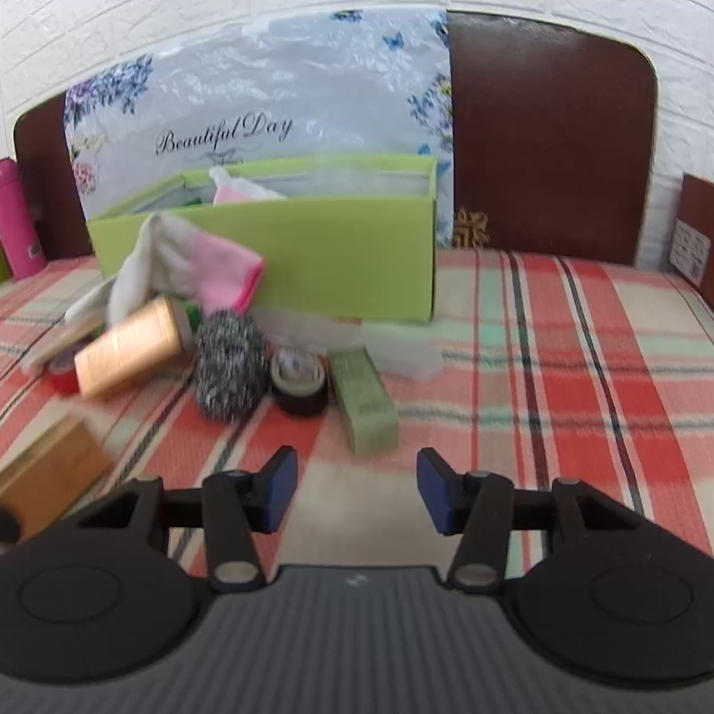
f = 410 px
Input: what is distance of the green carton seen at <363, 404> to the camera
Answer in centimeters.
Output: 18.9 centimeters
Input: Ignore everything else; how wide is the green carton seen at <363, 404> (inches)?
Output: 1.0 inches
